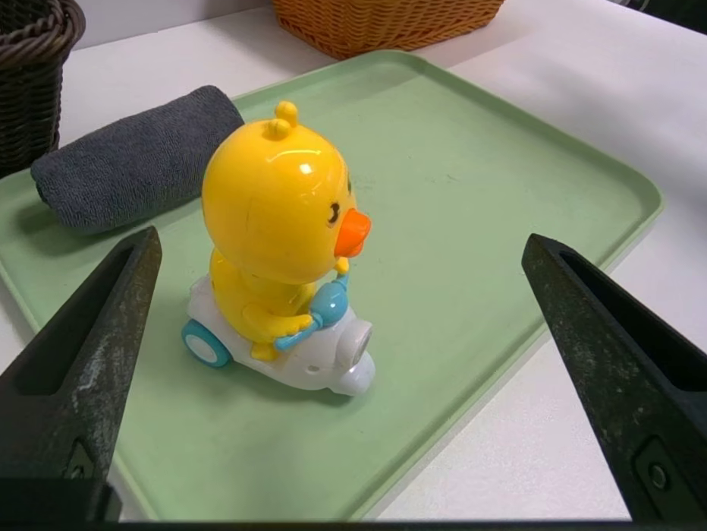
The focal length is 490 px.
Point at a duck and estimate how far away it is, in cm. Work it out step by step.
Position in the image: (288, 225)
Edge pixels: (208, 164), (320, 279)
Apparent size = √((320 - 208)² + (279 - 164)²) = 161 px
Actual size ≈ 5.4 cm
Depth = focal length · actual size / apparent size = 490 · 5.4 / 161 = 16.4 cm
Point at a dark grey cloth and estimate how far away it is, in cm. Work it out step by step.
Position in the image: (123, 175)
Edge pixels: (49, 207), (242, 121)
Apparent size = √((242 - 49)² + (207 - 121)²) = 211 px
Actual size ≈ 12.0 cm
Depth = focal length · actual size / apparent size = 490 · 12.0 / 211 = 27.9 cm
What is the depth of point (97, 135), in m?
0.260
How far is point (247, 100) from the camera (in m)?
0.376
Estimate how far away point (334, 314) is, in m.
0.194
